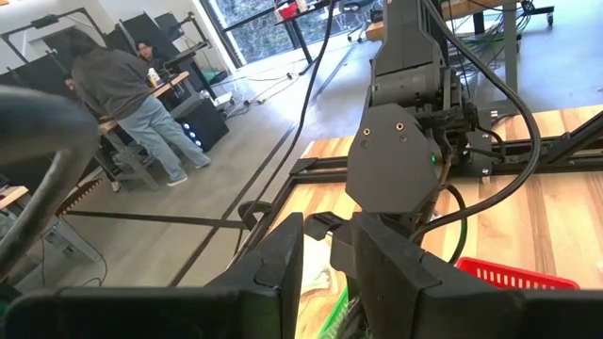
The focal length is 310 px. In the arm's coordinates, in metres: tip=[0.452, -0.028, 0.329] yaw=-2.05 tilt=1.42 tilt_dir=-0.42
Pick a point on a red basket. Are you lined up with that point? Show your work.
Red basket: pixel (505, 277)
Spot straight below the gripper: below the picture
Error right in the picture ≈ 0.128 m
Error up in the picture ≈ 0.160 m
Picture right, in the arm's axes = (cos(yaw), sin(yaw)) = (cos(-2.05), sin(-2.05)) = (-0.461, -0.887)
Picture up, in the arm's axes = (-sin(yaw), cos(yaw)) = (0.887, -0.461)
Move = error right · picture right + error up · picture up = 0.128 · (-0.461, -0.887) + 0.160 · (0.887, -0.461) = (0.083, -0.187) m
Goal = tip + move = (0.452, -0.028) + (0.083, -0.187) = (0.535, -0.215) m
Length of the move = √(0.083² + (-0.187)²) = 0.205 m
Lined up (within 0.02 m)? 0.205 ≥ 0.02, so no
